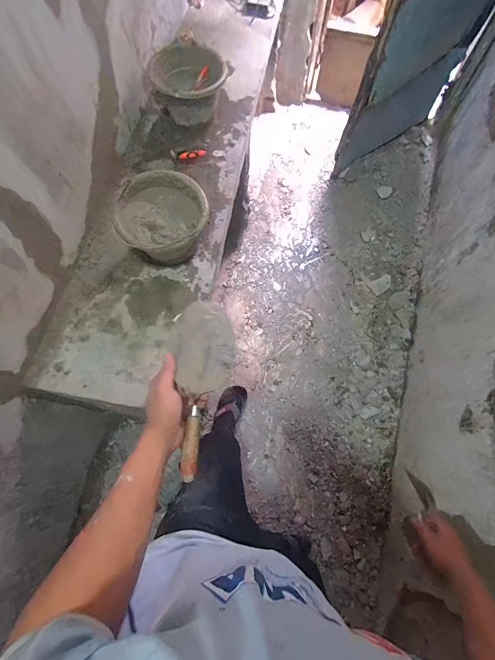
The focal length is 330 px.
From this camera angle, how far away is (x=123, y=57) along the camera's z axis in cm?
101.9

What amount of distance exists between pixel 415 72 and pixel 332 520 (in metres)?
1.955

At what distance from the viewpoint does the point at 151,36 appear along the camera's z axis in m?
1.158

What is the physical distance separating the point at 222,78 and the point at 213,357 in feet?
3.424

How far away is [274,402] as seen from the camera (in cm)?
141.5

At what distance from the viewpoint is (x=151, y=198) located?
0.903 metres

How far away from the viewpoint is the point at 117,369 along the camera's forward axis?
0.884 meters

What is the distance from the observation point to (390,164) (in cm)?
184.7

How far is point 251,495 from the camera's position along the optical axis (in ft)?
4.227

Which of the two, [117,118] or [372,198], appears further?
[372,198]

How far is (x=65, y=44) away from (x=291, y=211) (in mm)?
1168

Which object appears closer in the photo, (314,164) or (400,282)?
(400,282)

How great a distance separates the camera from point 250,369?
57.41 inches

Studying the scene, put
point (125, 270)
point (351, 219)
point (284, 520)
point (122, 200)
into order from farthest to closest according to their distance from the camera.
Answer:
point (351, 219)
point (284, 520)
point (125, 270)
point (122, 200)

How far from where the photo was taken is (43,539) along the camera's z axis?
998 mm

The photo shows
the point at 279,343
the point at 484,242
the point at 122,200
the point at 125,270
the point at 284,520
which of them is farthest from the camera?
the point at 279,343

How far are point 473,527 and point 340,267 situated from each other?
117.3 cm

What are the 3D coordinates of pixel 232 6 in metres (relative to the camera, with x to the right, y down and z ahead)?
(-0.062, -1.372, 1.386)

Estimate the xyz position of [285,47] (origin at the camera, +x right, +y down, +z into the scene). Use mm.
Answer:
(195, -1442, 1668)

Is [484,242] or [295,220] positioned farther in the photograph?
[295,220]

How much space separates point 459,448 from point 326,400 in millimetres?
556

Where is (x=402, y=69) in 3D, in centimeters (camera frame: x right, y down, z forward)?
(66.6, -112.3, 140.8)

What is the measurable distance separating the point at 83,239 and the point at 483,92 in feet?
5.704
